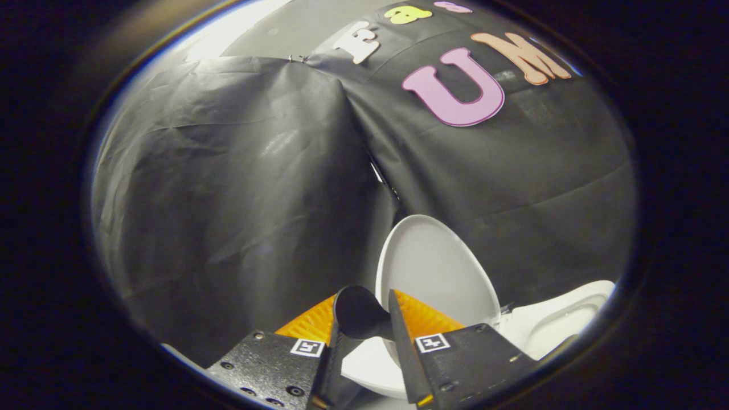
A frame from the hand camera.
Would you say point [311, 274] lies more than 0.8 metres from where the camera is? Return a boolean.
False
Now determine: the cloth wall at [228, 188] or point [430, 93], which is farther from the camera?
point [430, 93]
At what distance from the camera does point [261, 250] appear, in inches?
12.5
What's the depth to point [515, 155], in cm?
36.1
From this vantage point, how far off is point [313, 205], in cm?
41.9
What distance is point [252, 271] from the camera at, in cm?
29.0
